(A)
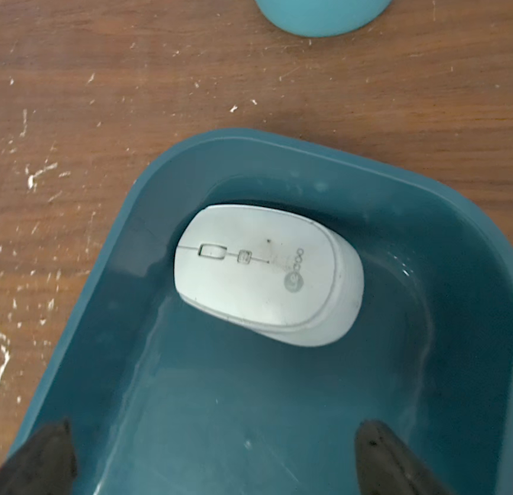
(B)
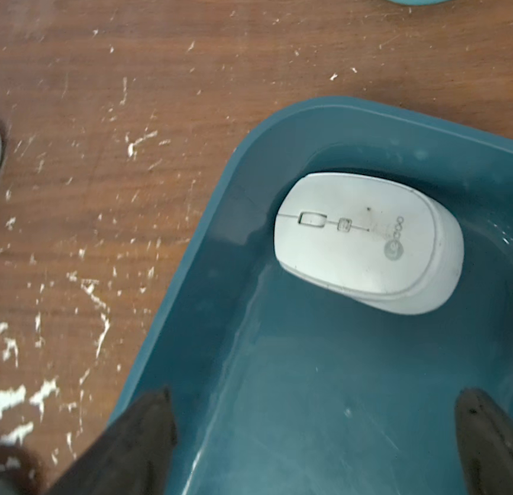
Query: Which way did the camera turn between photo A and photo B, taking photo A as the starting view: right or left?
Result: Left.
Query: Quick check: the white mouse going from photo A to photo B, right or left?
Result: Right.
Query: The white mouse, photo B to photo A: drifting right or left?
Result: Left.
